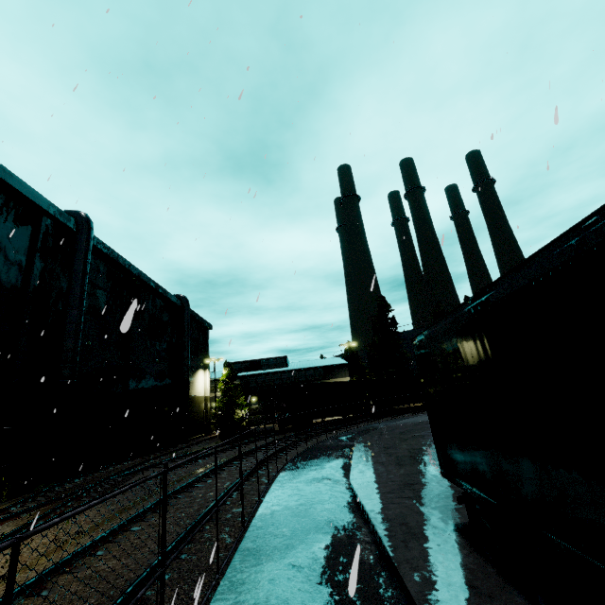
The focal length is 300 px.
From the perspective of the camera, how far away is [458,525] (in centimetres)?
591

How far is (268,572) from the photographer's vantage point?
17.4ft

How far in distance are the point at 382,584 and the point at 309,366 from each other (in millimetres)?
44058

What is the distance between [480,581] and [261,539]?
4404mm

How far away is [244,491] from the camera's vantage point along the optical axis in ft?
33.1

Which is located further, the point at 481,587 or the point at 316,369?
the point at 316,369

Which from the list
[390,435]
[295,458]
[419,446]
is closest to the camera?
[419,446]

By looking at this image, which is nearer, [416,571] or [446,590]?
[446,590]

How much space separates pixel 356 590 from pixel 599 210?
20.7 ft

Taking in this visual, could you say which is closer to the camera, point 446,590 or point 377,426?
point 446,590

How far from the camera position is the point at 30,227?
17.8 metres

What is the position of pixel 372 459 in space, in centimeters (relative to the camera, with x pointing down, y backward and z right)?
(651, -1251, 291)

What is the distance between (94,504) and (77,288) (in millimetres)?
20094

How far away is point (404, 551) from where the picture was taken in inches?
204

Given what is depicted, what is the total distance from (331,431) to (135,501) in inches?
659

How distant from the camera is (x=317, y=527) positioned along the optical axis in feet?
22.9

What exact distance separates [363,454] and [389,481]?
4910 millimetres

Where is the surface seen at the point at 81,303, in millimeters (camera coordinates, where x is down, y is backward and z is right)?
(86, -18453, -13465)

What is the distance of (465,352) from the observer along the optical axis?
456 centimetres

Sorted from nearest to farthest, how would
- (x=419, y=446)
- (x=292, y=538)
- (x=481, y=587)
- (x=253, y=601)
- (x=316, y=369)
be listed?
(x=481, y=587) < (x=253, y=601) < (x=292, y=538) < (x=419, y=446) < (x=316, y=369)

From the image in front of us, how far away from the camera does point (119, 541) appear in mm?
7012

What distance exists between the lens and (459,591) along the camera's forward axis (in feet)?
13.2

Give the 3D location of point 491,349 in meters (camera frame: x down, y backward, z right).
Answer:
(0.60, -3.89, 2.42)
